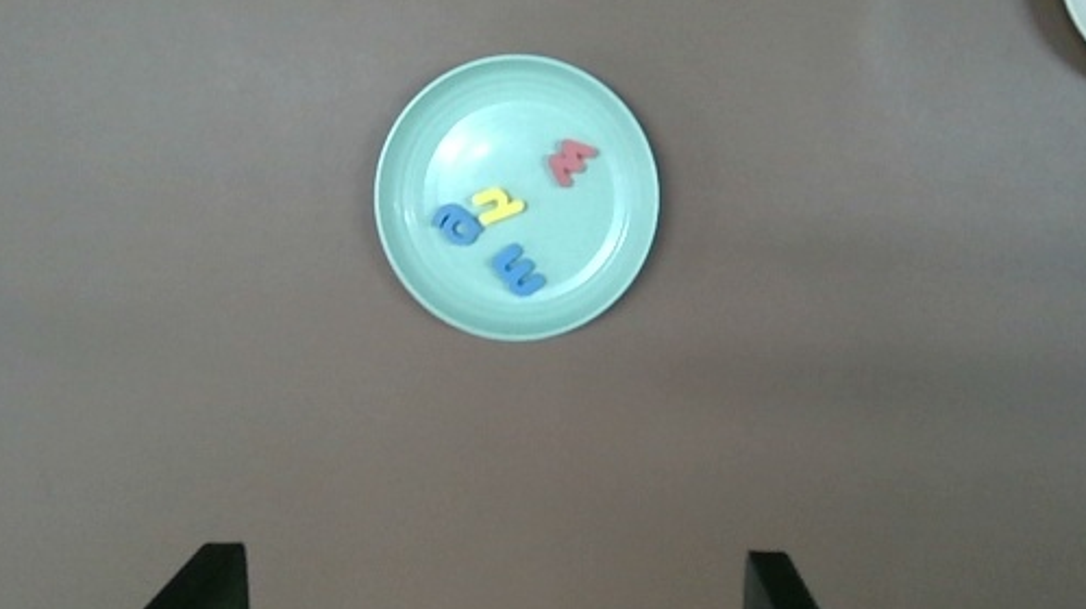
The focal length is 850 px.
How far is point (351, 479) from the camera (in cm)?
64.6
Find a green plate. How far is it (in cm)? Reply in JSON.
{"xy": [532, 129], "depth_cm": 60.2}
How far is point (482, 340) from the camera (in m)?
0.629
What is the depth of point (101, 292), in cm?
63.0
